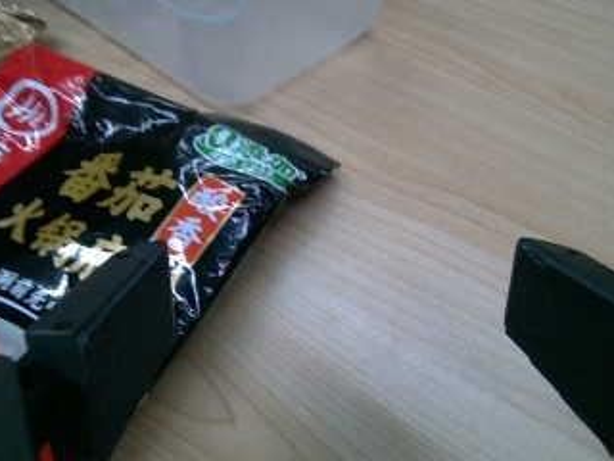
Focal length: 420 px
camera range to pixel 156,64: 22.6 cm
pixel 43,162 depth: 16.0 cm
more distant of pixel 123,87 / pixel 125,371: pixel 123,87
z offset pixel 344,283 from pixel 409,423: 2.8 cm
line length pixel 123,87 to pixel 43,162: 4.4 cm
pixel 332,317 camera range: 15.1 cm
